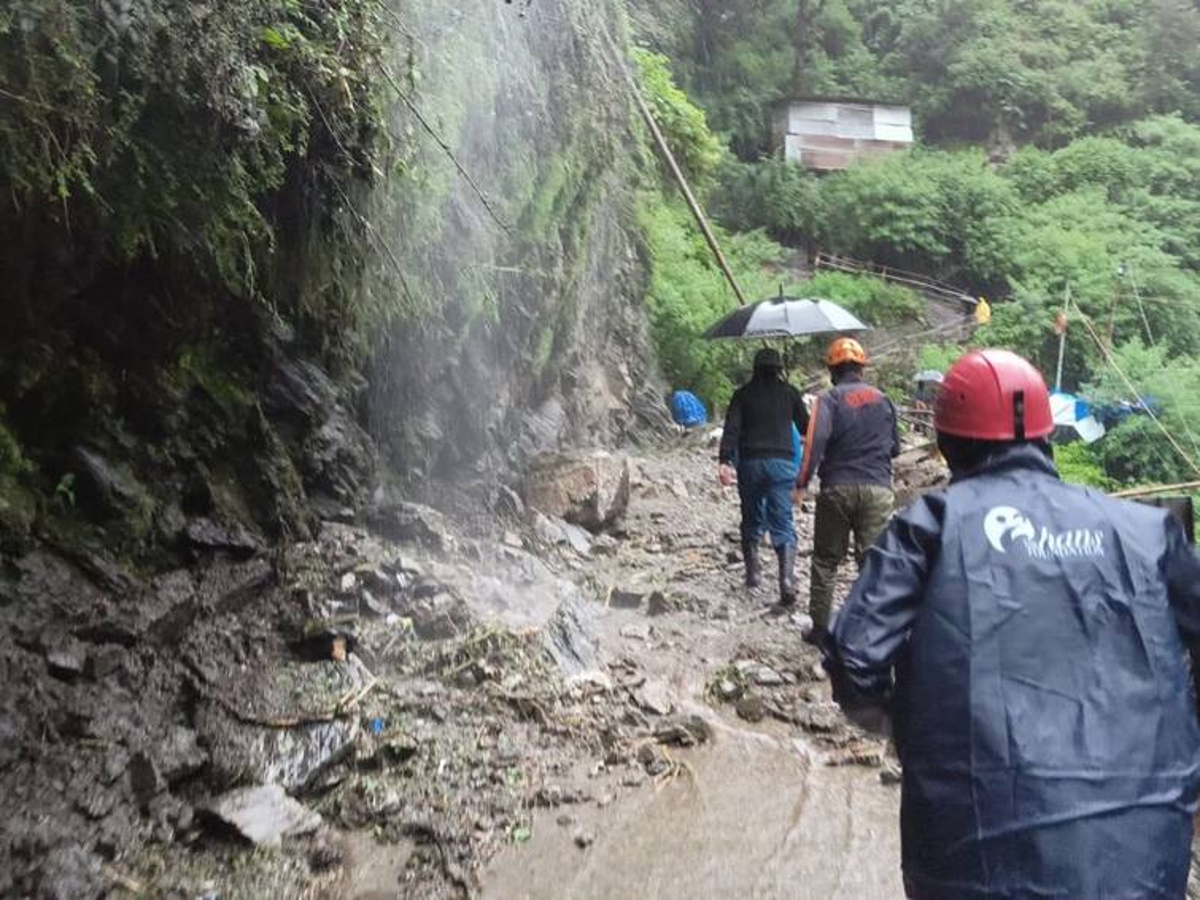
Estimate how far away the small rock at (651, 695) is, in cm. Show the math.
Edge pixels: (633, 697), (674, 697)
Actual size ≈ 20.9 cm
Apparent size = 674 − 633 = 41 px
Focal length ≈ 940 px
Distance from the camera = focal length × actual size ÷ apparent size = 940 × 20.9 ÷ 41 = 479.2 cm
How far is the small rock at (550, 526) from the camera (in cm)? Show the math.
Edge pixels: (531, 522), (566, 538)
Actual size ≈ 31.6 cm
Apparent size = √((566 − 531)² + (538 − 522)²) = 38 px
Distance from the camera = focal length × actual size ÷ apparent size = 940 × 31.6 ÷ 38 = 781.7 cm
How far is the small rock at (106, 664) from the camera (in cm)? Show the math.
Edge pixels: (84, 667), (128, 652)
Actual size ≈ 18.7 cm
Apparent size = √((128 − 84)² + (667 − 652)²) = 46 px
Distance from the camera = focal length × actual size ÷ apparent size = 940 × 18.7 ÷ 46 = 382.1 cm
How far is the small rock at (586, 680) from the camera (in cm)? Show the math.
Edge pixels: (565, 684), (610, 679)
Actual size ≈ 23.3 cm
Apparent size = √((610 − 565)² + (684 − 679)²) = 45 px
Distance from the camera = focal length × actual size ÷ apparent size = 940 × 23.3 ÷ 45 = 486.7 cm
